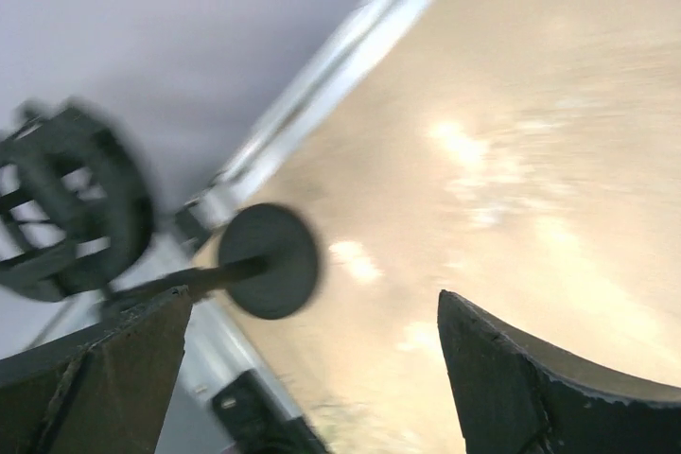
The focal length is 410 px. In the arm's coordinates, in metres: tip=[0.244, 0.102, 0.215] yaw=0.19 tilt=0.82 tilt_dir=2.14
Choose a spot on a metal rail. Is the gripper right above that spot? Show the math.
Metal rail: at (307, 95)
Where the gripper would land: (414, 239)
Gap right in the image ≈ -0.102 m
Gap up in the image ≈ 0.128 m
Image right, in the arm's axes = (cos(yaw), sin(yaw)) = (cos(0.19), sin(0.19)) = (0.982, 0.189)
Image up, in the arm's axes = (-sin(yaw), cos(yaw)) = (-0.189, 0.982)
Move = gap right × image right + gap up × image up = -0.102 × (0.982, 0.189) + 0.128 × (-0.189, 0.982) = (-0.124, 0.106) m
New position = tip + move = (0.244, 0.102) + (-0.124, 0.106) = (0.120, 0.208) m
Distance to move = √((-0.124)² + 0.106²) = 0.163 m
Lined up (within 0.02 m)? 0.163 ≥ 0.02, so no
